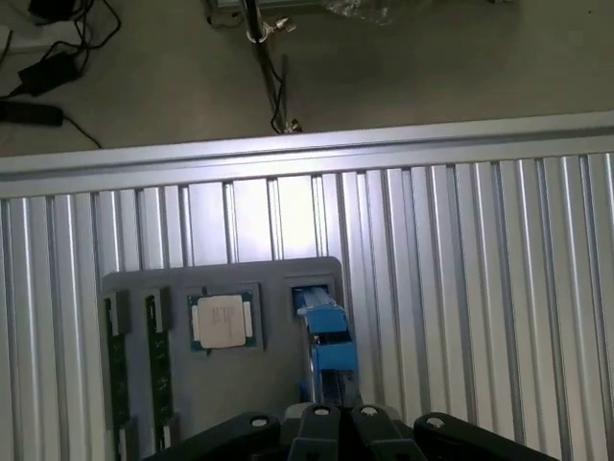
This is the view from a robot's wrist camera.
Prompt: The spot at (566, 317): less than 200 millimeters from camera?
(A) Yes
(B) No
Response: (B) No

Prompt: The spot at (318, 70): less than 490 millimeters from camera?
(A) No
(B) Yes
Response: (A) No

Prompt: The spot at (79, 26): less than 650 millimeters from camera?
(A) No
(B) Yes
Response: (A) No

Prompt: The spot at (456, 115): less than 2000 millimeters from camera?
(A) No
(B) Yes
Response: (B) Yes

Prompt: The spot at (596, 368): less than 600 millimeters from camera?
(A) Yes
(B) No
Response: (A) Yes

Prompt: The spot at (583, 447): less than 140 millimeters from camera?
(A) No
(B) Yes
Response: (A) No

